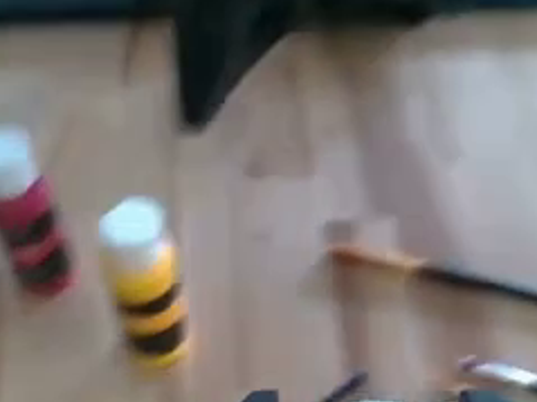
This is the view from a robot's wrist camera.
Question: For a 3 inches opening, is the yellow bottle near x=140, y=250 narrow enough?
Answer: yes

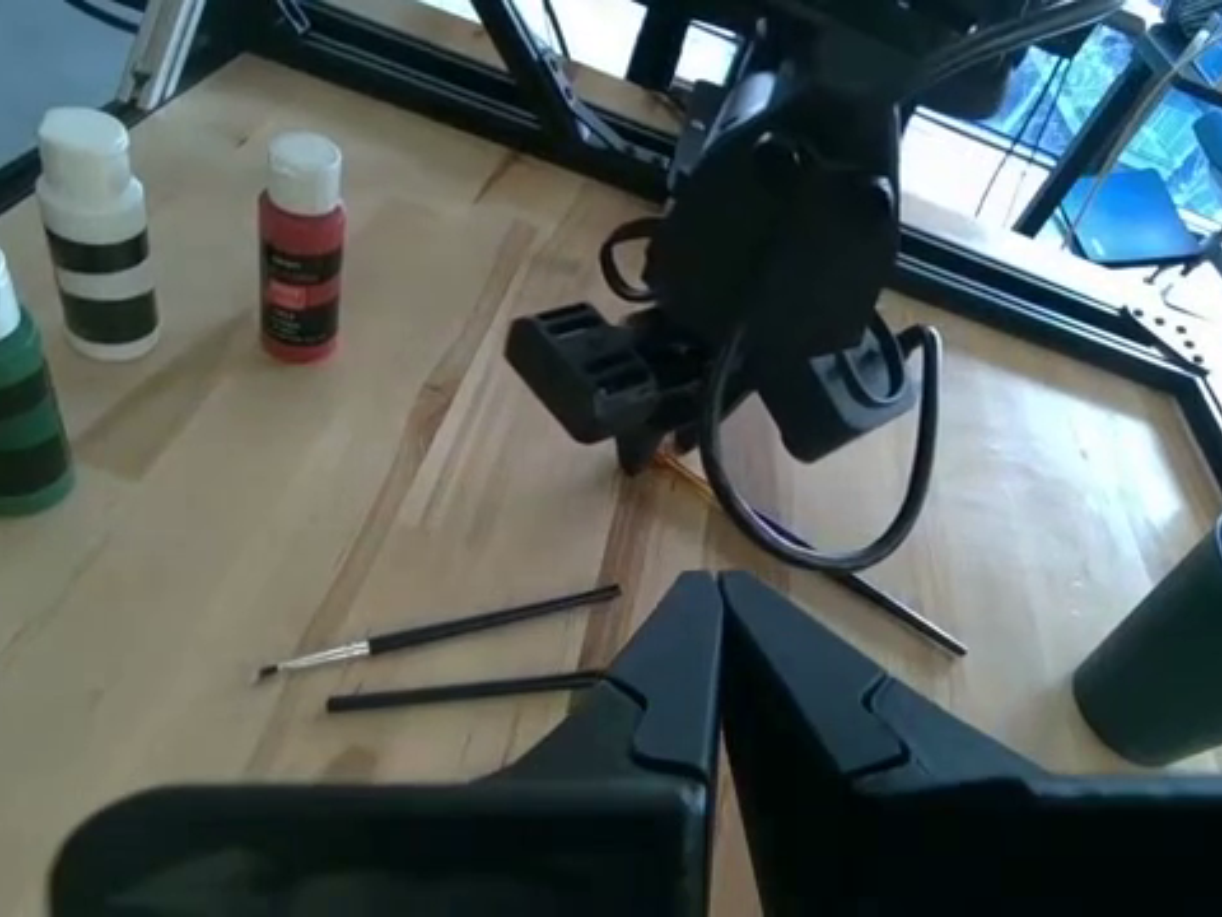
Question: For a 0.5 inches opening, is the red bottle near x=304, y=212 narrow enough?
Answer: no

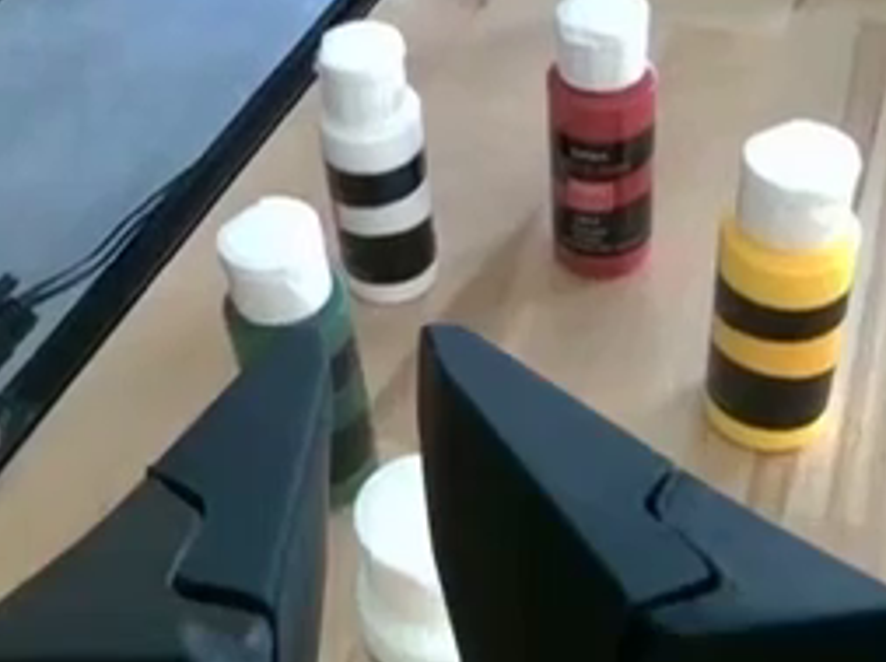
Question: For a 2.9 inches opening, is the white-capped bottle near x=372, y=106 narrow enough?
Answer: yes

